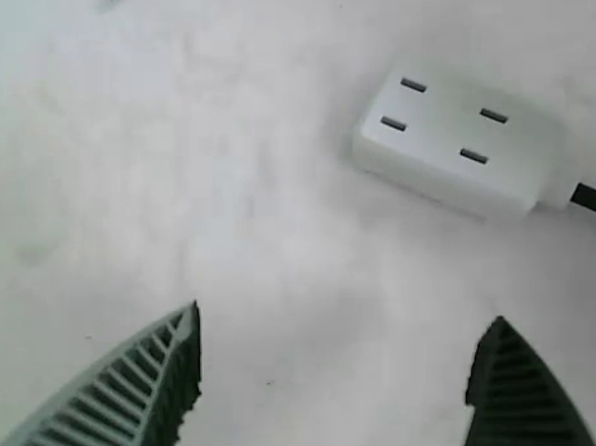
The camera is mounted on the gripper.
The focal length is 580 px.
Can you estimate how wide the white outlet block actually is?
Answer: Somewhere near 3.6 centimetres.
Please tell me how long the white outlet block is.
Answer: Around 5.9 centimetres long.
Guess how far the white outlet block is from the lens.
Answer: Roughly 16.4 centimetres.
